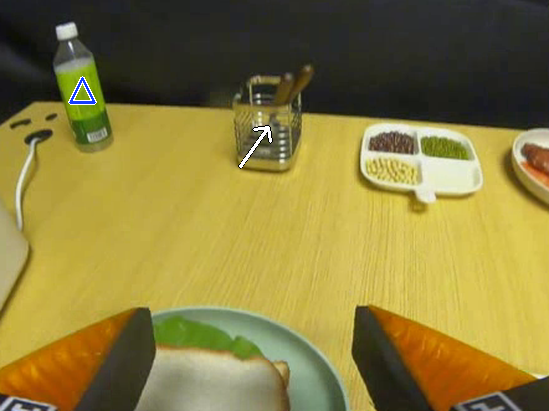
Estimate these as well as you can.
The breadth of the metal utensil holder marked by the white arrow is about 8 centimeters.
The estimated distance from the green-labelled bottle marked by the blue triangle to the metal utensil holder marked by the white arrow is 28 centimeters.
